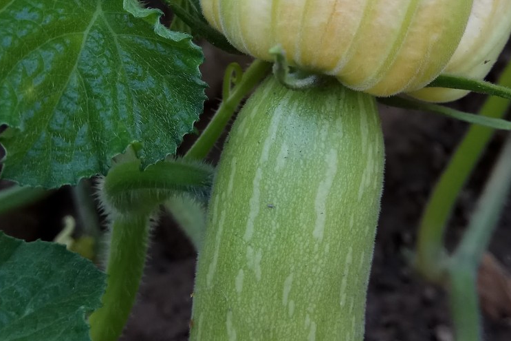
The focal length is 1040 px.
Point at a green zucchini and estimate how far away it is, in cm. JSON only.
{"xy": [292, 220], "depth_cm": 25.3}
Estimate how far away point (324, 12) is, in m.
0.238
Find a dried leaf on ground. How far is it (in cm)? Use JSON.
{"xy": [507, 296], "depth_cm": 40.3}
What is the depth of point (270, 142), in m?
0.256
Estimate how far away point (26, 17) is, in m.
0.250
